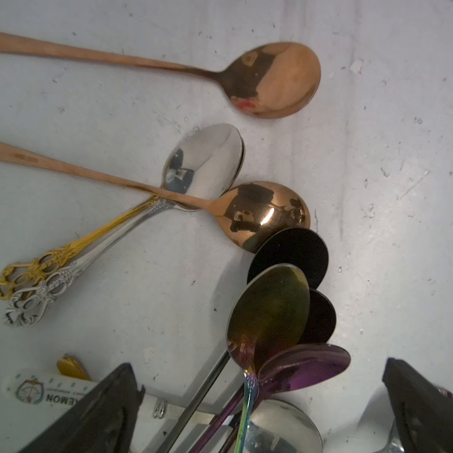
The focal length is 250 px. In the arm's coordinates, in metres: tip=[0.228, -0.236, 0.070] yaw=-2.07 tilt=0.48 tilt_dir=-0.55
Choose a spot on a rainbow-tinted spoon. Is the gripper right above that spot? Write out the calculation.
Rainbow-tinted spoon: pixel (268, 310)
Spot straight below the gripper: (253, 336)
Gap right in the picture ≈ 0.008 m
Gap up in the picture ≈ 0.012 m
Picture right, in the arm's axes = (cos(yaw), sin(yaw)) = (cos(-2.07), sin(-2.07)) = (-0.479, -0.878)
Picture up, in the arm's axes = (-sin(yaw), cos(yaw)) = (0.878, -0.479)
Move = gap right × picture right + gap up × picture up = 0.008 × (-0.479, -0.878) + 0.012 × (0.878, -0.479) = (0.007, -0.013) m
New position = tip + move = (0.228, -0.236) + (0.007, -0.013) = (0.235, -0.249) m
Distance to move = √(0.007² + (-0.013)²) = 0.015 m
Lined up (within 0.02 m)? 0.015 < 0.02, so yes
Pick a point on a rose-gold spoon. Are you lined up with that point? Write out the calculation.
Rose-gold spoon: pixel (134, 60)
Spot straight below the gripper: (253, 336)
Gap right in the picture ≈ -0.065 m
Gap up in the picture ≈ 0.139 m
Picture right, in the arm's axes = (cos(yaw), sin(yaw)) = (cos(-2.07), sin(-2.07)) = (-0.479, -0.878)
Picture up, in the arm's axes = (-sin(yaw), cos(yaw)) = (0.878, -0.479)
Move = gap right × picture right + gap up × picture up = -0.065 × (-0.479, -0.878) + 0.139 × (0.878, -0.479) = (0.153, -0.010) m
New position = tip + move = (0.228, -0.236) + (0.153, -0.010) = (0.381, -0.246) m
Distance to move = √(0.153² + (-0.010)²) = 0.153 m
Lined up (within 0.02 m)? 0.153 ≥ 0.02, so no
